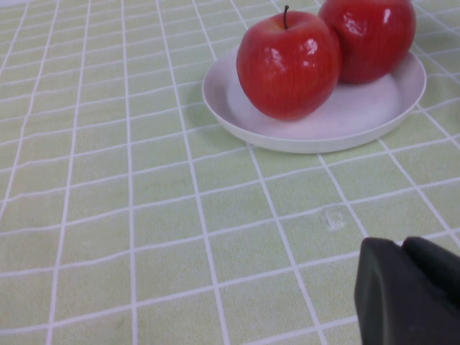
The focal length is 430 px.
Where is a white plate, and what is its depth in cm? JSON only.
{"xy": [360, 113], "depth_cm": 35.3}
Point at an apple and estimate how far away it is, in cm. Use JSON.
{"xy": [288, 55], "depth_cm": 30.2}
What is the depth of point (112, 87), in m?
0.446
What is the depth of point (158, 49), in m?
0.496
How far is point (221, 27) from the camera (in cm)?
51.7
